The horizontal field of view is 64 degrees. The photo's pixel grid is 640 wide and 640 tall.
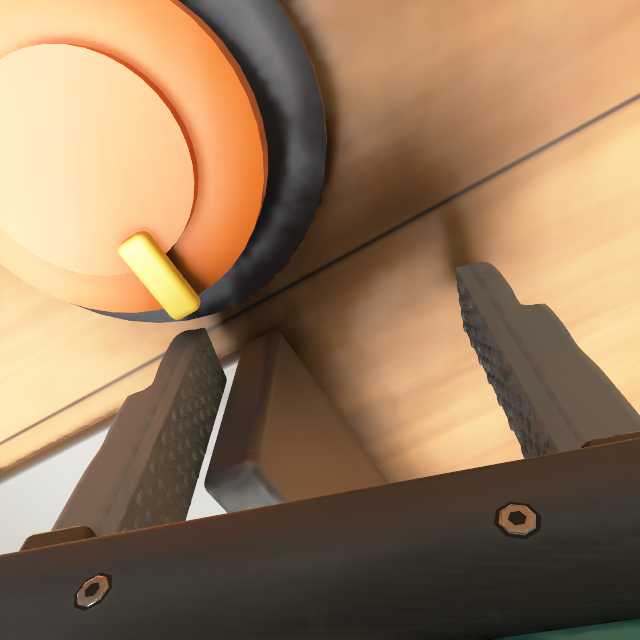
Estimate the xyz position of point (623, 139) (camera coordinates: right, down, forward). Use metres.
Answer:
(0.085, -0.050, 0.144)

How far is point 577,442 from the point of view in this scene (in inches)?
3.12

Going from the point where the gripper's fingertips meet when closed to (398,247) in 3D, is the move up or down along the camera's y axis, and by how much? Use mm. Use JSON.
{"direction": "up", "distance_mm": 25}

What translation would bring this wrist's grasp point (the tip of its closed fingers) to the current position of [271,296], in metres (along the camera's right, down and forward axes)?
(-0.020, -0.010, 0.017)

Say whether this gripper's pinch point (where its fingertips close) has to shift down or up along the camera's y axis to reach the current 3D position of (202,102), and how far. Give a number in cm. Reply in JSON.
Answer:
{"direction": "up", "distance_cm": 4.7}

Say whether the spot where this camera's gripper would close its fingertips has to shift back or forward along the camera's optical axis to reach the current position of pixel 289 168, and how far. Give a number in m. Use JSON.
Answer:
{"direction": "back", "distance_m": 0.019}

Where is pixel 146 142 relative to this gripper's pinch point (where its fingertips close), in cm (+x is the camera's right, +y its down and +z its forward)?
(-4.0, -3.9, -4.6)

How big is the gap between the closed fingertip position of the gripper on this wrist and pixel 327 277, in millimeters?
21

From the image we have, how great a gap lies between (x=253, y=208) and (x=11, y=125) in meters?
0.052

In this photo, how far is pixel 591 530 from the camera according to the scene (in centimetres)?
5.2

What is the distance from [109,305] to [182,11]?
7.0 cm

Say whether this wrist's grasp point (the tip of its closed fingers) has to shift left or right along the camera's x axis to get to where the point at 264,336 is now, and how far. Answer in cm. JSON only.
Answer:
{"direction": "left", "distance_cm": 2.3}

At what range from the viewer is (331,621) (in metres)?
0.051

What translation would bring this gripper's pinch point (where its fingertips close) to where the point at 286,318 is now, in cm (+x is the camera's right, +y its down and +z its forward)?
(-1.5, -0.2, 2.1)

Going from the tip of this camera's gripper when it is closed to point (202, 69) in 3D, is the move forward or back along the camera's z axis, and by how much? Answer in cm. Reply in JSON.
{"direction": "back", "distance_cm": 4.9}

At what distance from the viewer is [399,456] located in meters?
0.202

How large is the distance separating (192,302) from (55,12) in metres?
0.063

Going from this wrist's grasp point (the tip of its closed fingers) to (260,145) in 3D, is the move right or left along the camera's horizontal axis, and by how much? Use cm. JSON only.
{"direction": "left", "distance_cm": 1.7}

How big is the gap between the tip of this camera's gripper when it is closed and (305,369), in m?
0.031

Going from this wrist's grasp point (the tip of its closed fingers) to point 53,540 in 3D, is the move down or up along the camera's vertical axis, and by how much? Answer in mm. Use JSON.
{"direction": "down", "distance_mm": 34}
